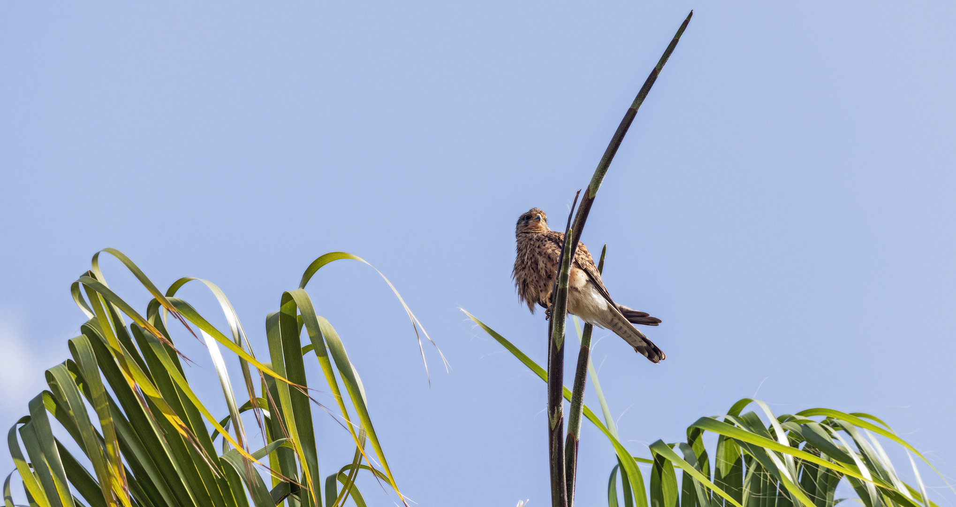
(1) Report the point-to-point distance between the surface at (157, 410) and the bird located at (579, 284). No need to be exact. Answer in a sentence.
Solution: The distance from the surface at (157, 410) to the bird located at (579, 284) is 31 in.
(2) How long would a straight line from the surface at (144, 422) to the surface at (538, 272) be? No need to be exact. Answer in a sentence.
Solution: The distance separating the surface at (144, 422) and the surface at (538, 272) is roughly 33 in.
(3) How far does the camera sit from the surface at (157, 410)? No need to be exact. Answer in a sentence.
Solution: The z-distance from the camera to the surface at (157, 410) is 25 in.
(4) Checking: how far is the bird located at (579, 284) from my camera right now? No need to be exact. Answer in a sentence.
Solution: The bird located at (579, 284) is at a depth of 51 in.
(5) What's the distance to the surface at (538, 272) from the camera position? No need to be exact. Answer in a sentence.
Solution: In this image, the depth of the surface at (538, 272) is roughly 54 in.
